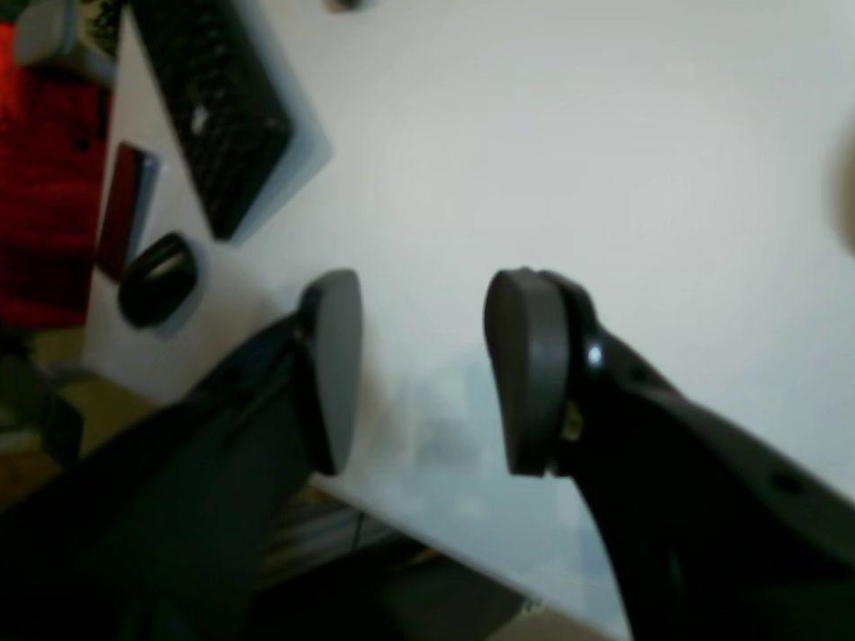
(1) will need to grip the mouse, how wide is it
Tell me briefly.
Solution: About 2.2 inches across.
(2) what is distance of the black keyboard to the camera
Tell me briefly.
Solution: About 14.9 inches.
